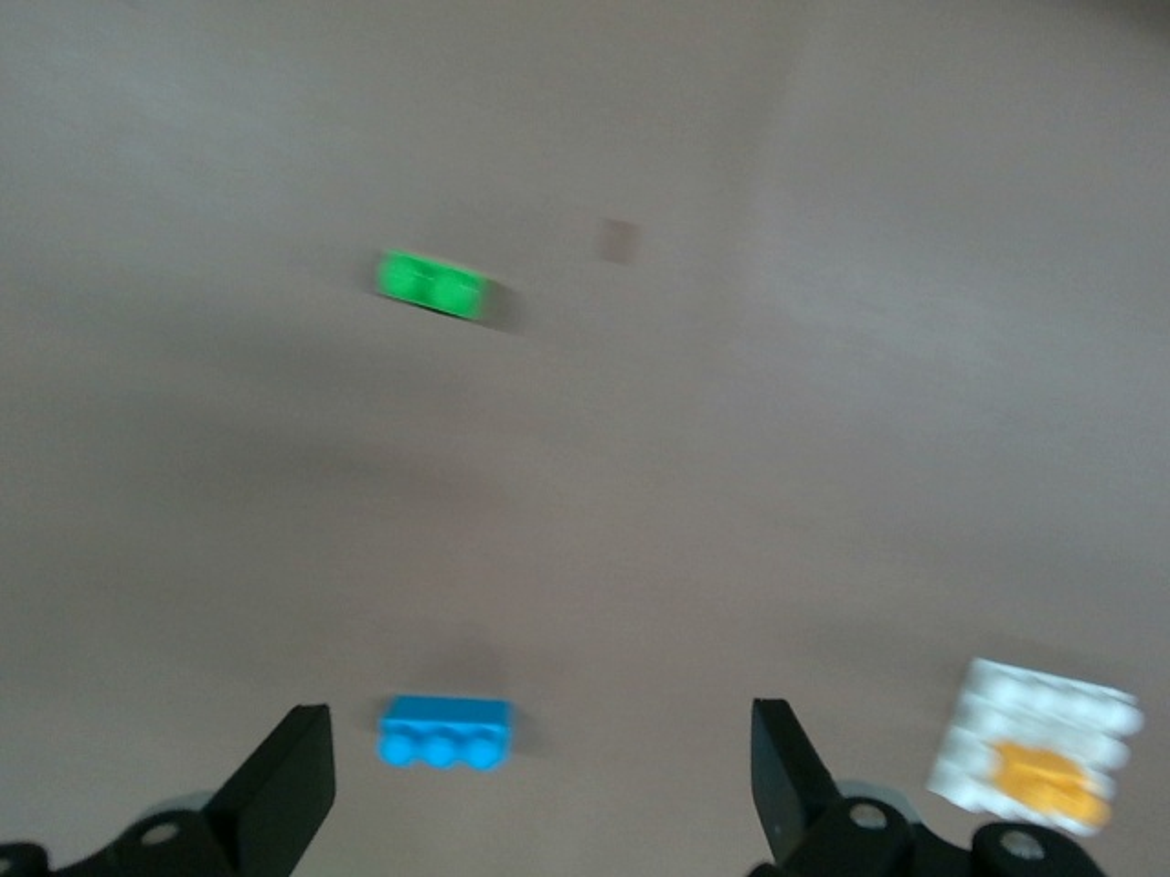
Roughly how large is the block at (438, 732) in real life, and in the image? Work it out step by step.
Physical size ≈ 10.0 cm
Endpoints: (381, 730), (511, 735)
Apparent size = sqrt((511 - 381)^2 + (735 - 730)^2) = 130 px
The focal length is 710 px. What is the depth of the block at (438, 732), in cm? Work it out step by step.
Distance = focal length * physical size / apparent size = 710 * 10.0 / 130 = 54.6 cm
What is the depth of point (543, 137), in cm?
50.4
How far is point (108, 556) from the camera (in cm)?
56.0
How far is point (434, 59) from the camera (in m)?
0.494
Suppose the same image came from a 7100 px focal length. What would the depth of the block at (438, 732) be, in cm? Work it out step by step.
Distance = focal length * physical size / apparent size = 7100 * 10.0 / 130 = 546.2 cm
